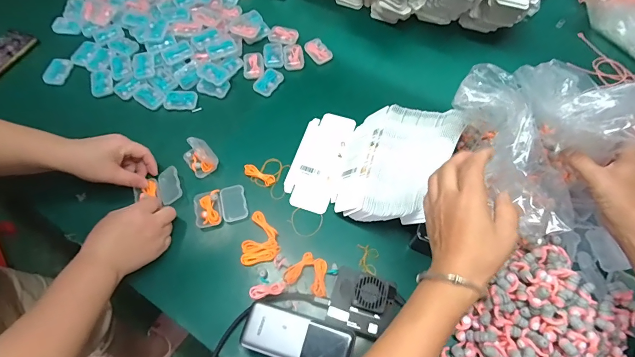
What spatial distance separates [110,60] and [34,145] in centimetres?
26.5

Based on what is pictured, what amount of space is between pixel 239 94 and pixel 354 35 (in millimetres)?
263

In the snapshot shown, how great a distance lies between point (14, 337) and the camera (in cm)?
34.1

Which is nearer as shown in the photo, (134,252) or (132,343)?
(134,252)

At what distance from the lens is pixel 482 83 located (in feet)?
1.382

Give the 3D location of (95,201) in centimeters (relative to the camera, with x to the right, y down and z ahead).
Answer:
(-35.9, 3.7, 57.0)

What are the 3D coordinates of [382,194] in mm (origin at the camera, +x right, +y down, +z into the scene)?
(86, 22, 468)

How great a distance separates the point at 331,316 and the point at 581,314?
295mm

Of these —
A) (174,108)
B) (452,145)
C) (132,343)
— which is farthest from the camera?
(132,343)

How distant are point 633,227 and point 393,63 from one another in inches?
17.57

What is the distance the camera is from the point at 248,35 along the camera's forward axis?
682 millimetres

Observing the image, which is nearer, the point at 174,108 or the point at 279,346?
the point at 279,346

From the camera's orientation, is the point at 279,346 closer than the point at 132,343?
Yes

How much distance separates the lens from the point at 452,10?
68.6 centimetres

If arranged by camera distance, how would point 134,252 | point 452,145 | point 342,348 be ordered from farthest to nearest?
point 452,145 > point 134,252 > point 342,348

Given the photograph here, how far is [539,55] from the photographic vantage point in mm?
687

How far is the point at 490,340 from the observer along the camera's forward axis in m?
0.424

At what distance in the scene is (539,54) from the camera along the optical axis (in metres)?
0.688

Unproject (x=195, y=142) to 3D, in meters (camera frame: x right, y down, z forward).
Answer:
(-0.189, -0.055, 0.547)

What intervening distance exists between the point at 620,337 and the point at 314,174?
451mm

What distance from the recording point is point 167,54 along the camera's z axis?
65.5cm

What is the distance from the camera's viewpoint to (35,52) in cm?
69.1

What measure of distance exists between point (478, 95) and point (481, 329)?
0.939 ft
